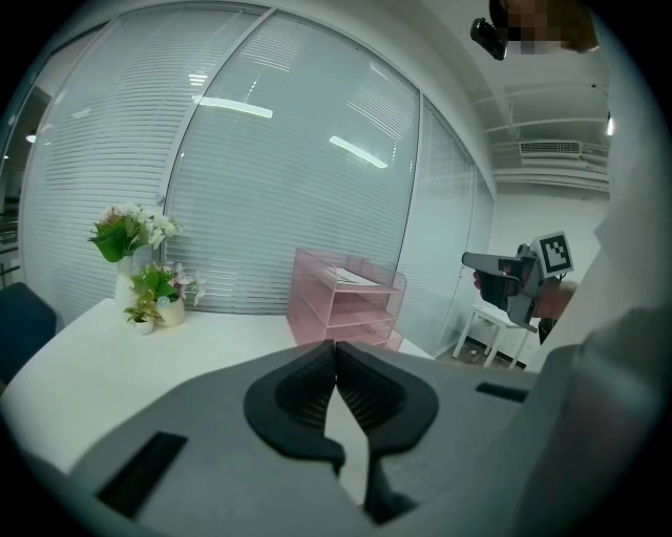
> Assess if the spot at <352, 364> is at a larger distance from the camera than the spot at <278, 283>.
Options: No | Yes
No
> What is the depth value of the spot at <428, 265>?
Options: 0.603 m | 1.102 m
1.102 m
> Tell me the distance from the camera to the spot at <244, 318>.
Options: 1.100 m | 0.761 m | 0.364 m | 0.526 m
0.526 m
> Need depth of the spot at <378, 376> from the camera.
Options: 0.066 m | 0.115 m
0.066 m
> Straight-line distance, the spot at <473, 336> to the spot at <378, 376>?
Options: 6.630 m | 3.504 m | 23.735 m | 12.544 m
3.504 m
> I want the depth gap: how far behind the spot at <448, 275> is the spot at <473, 336>?
Options: 0.260 m | 0.480 m | 0.886 m
0.886 m
